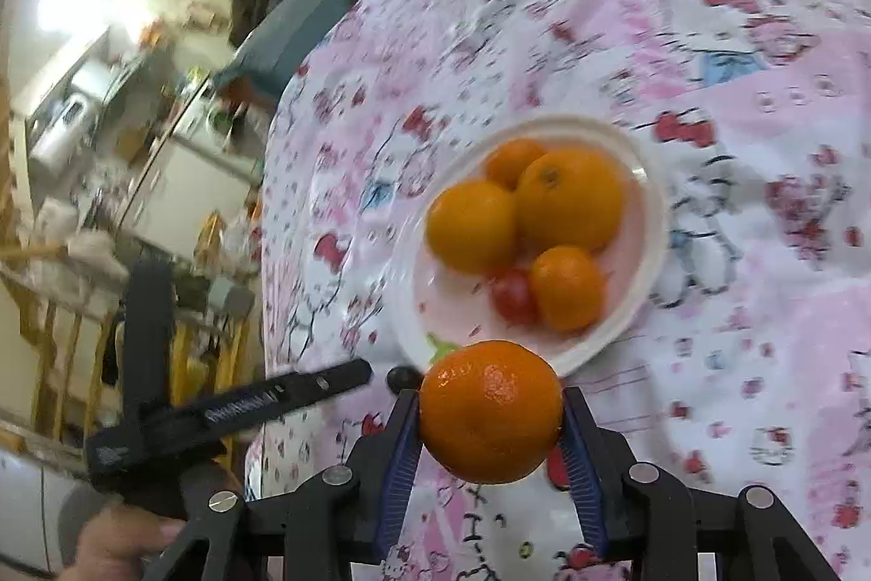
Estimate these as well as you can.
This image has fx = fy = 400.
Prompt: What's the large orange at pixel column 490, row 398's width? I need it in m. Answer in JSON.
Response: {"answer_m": 0.040}

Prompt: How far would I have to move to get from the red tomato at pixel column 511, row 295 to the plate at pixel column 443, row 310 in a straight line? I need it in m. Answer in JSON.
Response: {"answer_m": 0.067}

